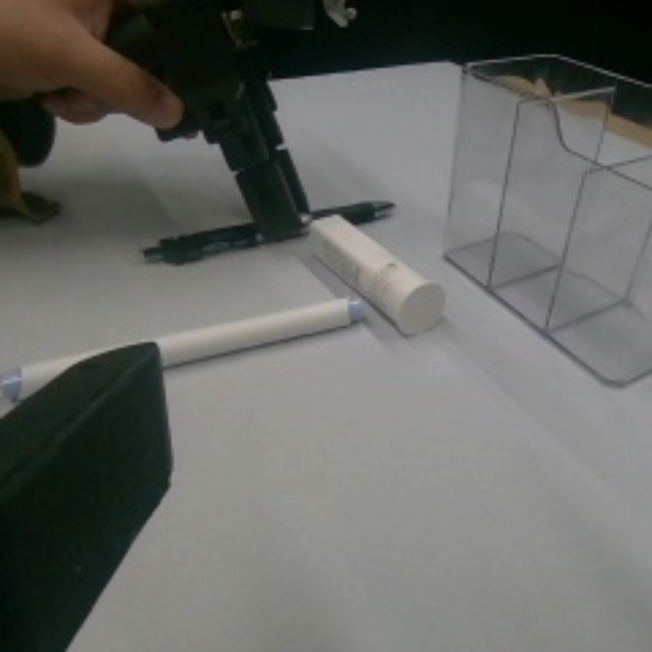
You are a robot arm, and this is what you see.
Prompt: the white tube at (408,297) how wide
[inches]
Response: Roughly 0.9in

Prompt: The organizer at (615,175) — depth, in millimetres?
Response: Roughly 213mm

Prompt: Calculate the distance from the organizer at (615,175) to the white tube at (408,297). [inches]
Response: Roughly 3.7in

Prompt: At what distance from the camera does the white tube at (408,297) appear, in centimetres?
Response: Roughly 25.8cm

